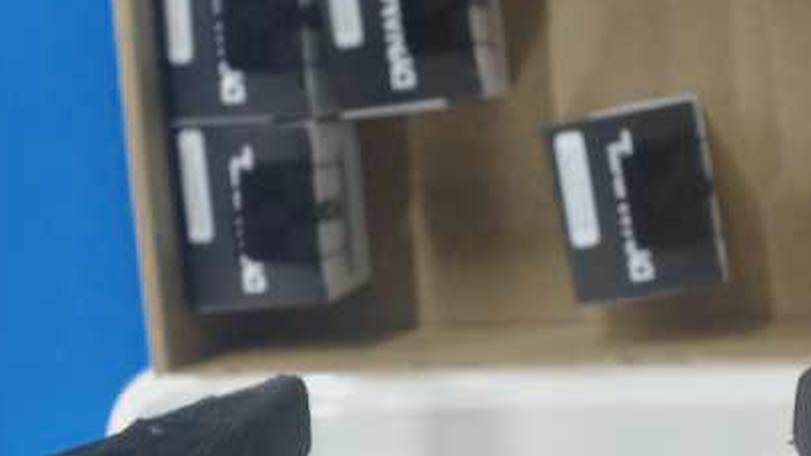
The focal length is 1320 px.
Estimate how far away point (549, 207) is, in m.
0.46
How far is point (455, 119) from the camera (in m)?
0.46
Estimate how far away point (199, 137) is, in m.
0.42
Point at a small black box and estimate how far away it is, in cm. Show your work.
Pixel: (633, 167)
Endpoints: (622, 109), (655, 294)
Size in the image = sqrt((655 - 622)**2 + (294 - 109)**2) = 188 px
Real size ~ 5.7 cm
Depth = focal length * real size / size in the image = 1320 * 5.7 / 188 = 40.0 cm
